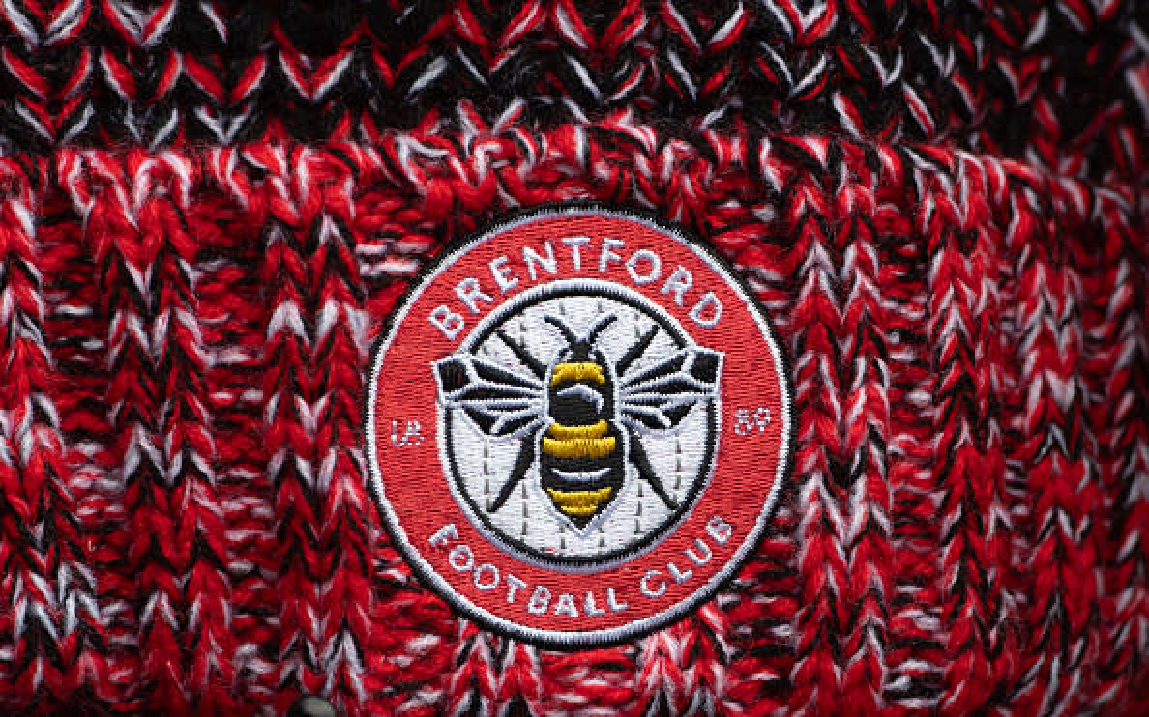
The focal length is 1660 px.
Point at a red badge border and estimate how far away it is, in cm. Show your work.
Pixel: (422, 561)
Endpoints: (573, 201), (577, 646)
Apparent size = sqrt((577 - 573)^2 + (646 - 201)^2) = 445 px
Real size: about 6.1 cm
Distance = focal length * real size / apparent size = 1660 * 6.1 / 445 = 22.8 cm
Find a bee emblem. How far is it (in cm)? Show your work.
Pixel: (581, 410)
Endpoints: (445, 406), (716, 395)
Apparent size = sqrt((716 - 445)^2 + (406 - 395)^2) = 271 px
Real size: about 3.7 cm
Distance = focal length * real size / apparent size = 1660 * 3.7 / 271 = 22.7 cm
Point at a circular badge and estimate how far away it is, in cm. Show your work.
Pixel: (579, 426)
Endpoints: (536, 642), (618, 213)
Apparent size = sqrt((618 - 536)^2 + (642 - 213)^2) = 437 px
Real size: about 5.9 cm
Distance = focal length * real size / apparent size = 1660 * 5.9 / 437 = 22.4 cm
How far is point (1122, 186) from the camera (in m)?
0.24
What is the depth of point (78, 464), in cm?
22.6
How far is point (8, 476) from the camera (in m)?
0.22
